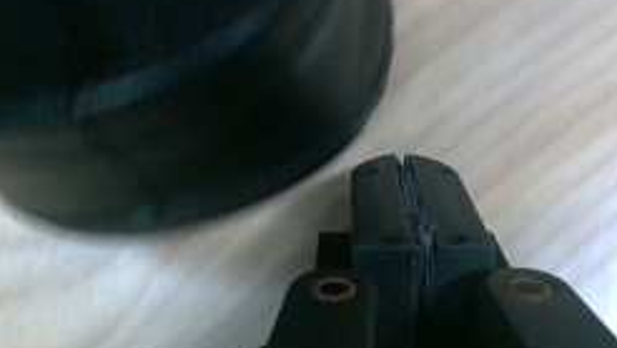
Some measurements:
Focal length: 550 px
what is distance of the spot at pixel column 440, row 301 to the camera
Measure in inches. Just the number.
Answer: 3.1
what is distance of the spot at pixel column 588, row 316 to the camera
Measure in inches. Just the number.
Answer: 2.5
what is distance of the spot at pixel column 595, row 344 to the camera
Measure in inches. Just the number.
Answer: 2.3
